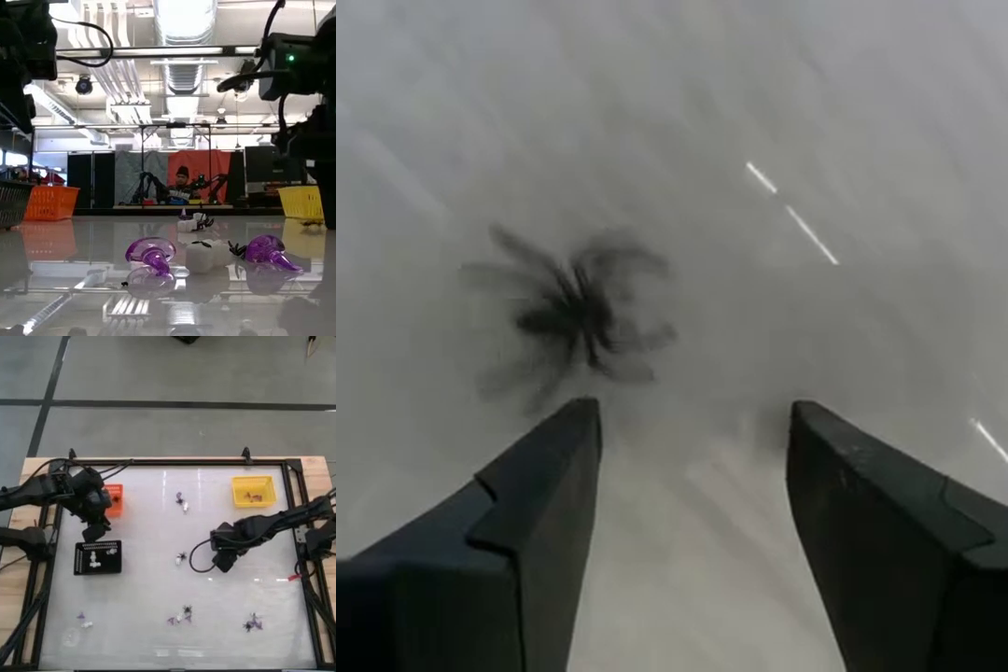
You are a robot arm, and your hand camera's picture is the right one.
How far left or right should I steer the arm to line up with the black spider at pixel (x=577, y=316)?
Close to 21 millimetres to the left.
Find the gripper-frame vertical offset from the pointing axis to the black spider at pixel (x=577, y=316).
I'd say 24 millimetres up.
